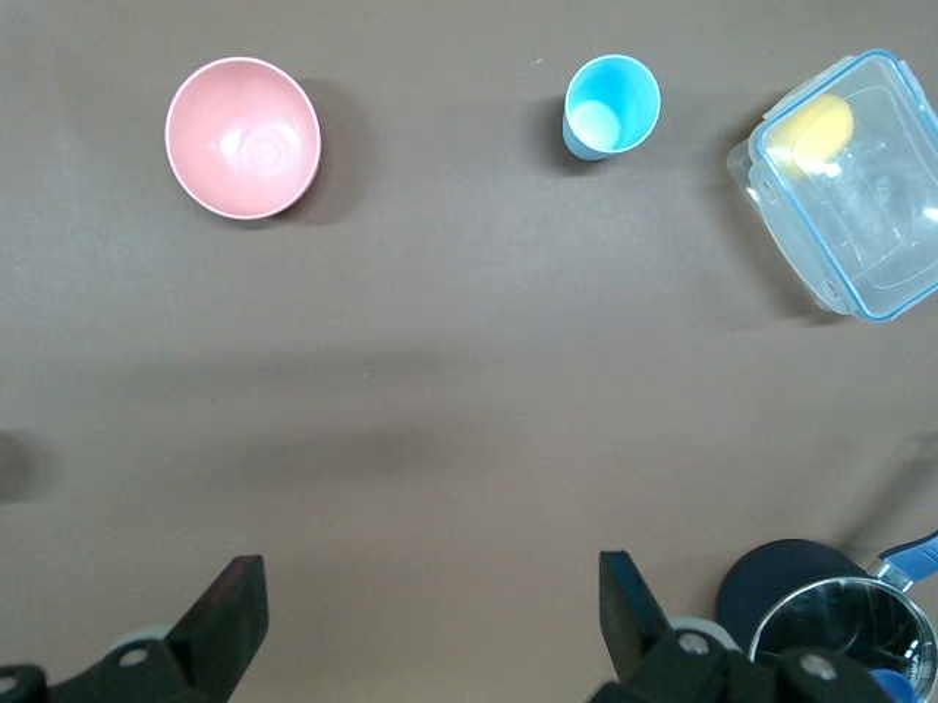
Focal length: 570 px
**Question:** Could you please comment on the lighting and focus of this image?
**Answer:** The scene is evenly lit with soft shadows, and the objects are reasonably in focus.

**Question:** Tell me if the pink bowl at (242, 139) is wider than 80 millimeters.
**Answer:** yes

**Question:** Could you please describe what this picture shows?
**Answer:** A robot gripper is above a plain grey-brown surface holding a pink bowl, a blue cup, a clear lidded container with something yellow inside, and a dark pot with a blue handle.

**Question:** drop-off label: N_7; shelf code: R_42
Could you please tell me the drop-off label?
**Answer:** The drop-off label is N_7.

**Question:** distance from camera to the pink bowl at (242, 139)? No need to be exact.
**Answer:** 525 millimeters

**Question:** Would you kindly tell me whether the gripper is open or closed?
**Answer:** It is open.

